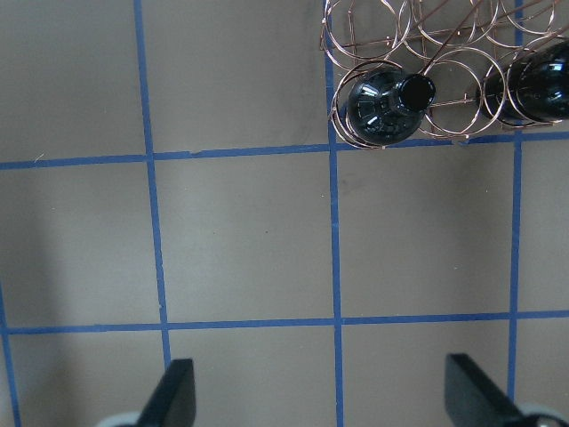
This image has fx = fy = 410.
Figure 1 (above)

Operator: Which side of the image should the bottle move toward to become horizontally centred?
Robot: Left
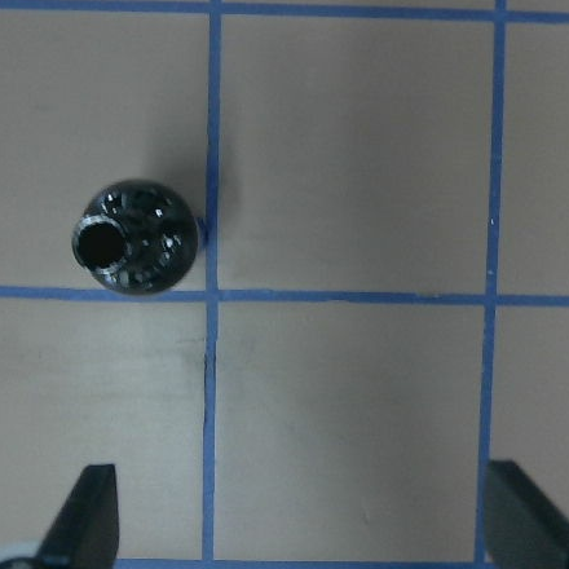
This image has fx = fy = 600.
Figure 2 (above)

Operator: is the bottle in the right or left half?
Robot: Left
